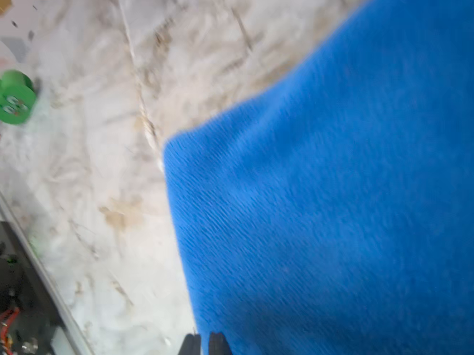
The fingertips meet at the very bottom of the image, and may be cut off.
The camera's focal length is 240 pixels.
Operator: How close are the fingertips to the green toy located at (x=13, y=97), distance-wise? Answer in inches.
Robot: That's about 15.6 in.
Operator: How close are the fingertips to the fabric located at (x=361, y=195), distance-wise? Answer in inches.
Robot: That's about 3.3 in.
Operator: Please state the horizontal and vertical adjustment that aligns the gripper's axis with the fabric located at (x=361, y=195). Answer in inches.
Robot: It's 2.4 in to the right and 1.9 in up in the gripper's frame.
